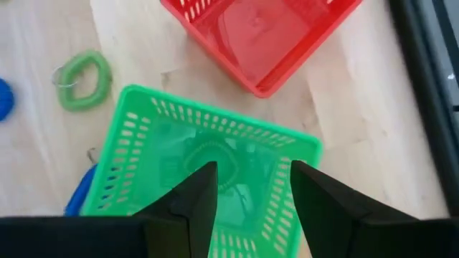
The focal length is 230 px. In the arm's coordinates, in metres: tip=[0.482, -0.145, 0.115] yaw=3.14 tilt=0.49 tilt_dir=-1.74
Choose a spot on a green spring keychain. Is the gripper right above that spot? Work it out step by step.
Green spring keychain: at (104, 76)
Spot straight below the gripper: (231, 163)
Error right in the image ≈ -0.118 m
Error up in the image ≈ 0.080 m
Image right, in the arm's axes = (cos(yaw), sin(yaw)) = (cos(3.14), sin(3.14)) = (-1.000, 0.002)
Image up, in the arm's axes = (-sin(yaw), cos(yaw)) = (-0.002, -1.000)
Move = error right × image right + error up × image up = -0.118 × (-1.000, 0.002) + 0.080 × (-0.002, -1.000) = (0.118, -0.080) m
Goal = tip + move = (0.482, -0.145) + (0.118, -0.080) = (0.600, -0.225) m
Distance to move = √(0.118² + (-0.080)²) = 0.143 m
Lined up (within 0.02 m)? 0.143 ≥ 0.02, so no
